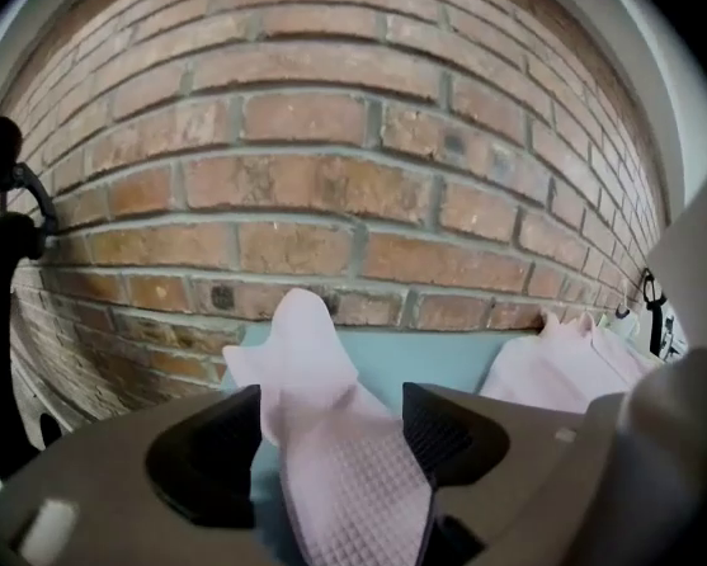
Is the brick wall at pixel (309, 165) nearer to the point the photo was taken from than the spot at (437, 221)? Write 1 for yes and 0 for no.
1
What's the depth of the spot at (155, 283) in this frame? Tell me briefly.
The spot at (155, 283) lies at roughly 0.152 metres from the camera.
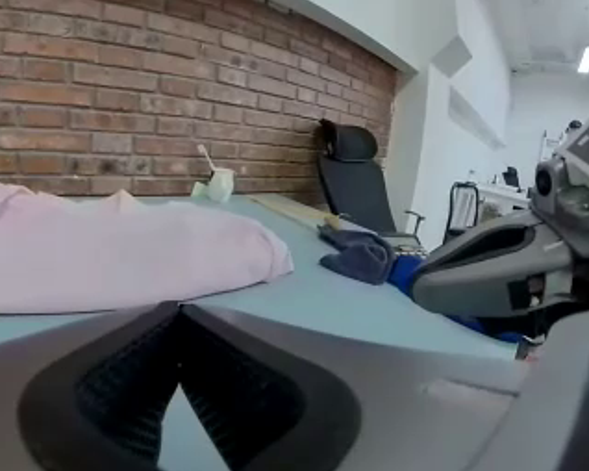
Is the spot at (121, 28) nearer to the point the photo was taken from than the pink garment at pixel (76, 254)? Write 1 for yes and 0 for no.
0
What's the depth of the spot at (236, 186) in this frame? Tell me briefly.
The spot at (236, 186) lies at roughly 0.932 metres from the camera.
